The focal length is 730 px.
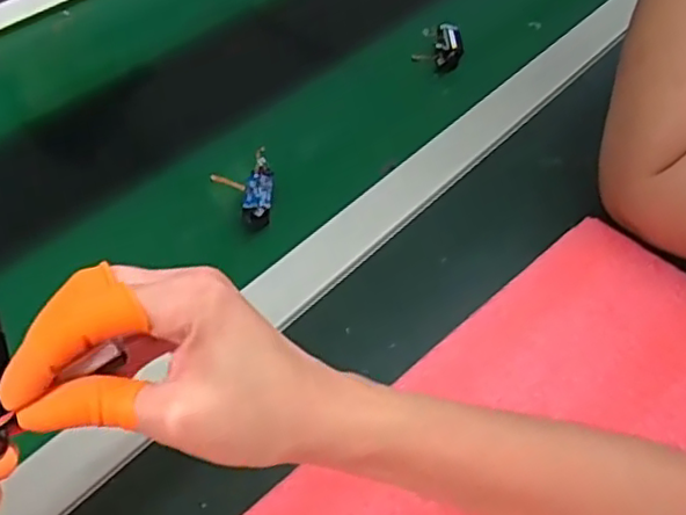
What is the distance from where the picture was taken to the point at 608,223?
1.694 ft

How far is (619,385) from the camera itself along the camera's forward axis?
43.0 centimetres

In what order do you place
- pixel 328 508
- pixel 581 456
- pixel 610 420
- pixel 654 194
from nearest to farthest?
pixel 581 456
pixel 328 508
pixel 610 420
pixel 654 194

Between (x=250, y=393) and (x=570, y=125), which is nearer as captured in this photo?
(x=250, y=393)

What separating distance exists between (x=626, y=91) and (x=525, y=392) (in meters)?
0.219

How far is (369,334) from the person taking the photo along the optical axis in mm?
460

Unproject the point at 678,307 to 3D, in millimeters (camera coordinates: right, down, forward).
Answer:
(218, 33, 473)

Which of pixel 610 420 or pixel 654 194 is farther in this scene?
pixel 654 194

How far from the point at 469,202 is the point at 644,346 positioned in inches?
6.18

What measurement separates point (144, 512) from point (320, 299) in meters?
0.168

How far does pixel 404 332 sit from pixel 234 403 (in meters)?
0.215

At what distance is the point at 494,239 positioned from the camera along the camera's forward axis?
1.660 ft

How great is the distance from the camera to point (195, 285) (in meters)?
0.255

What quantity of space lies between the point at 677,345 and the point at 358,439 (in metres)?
0.275

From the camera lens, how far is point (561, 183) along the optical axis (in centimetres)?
54.5

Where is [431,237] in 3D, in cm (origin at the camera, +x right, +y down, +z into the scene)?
(6.3, -1.4, 51.4)

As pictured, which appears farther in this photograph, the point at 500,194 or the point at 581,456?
the point at 500,194

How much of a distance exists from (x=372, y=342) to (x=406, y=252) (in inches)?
3.06

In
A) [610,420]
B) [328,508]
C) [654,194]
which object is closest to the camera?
[328,508]

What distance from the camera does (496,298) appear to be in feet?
1.527

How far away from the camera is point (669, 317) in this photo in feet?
1.535

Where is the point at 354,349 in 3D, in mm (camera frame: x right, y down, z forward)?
(7, 57, 452)

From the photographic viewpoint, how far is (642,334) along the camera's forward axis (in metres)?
0.462
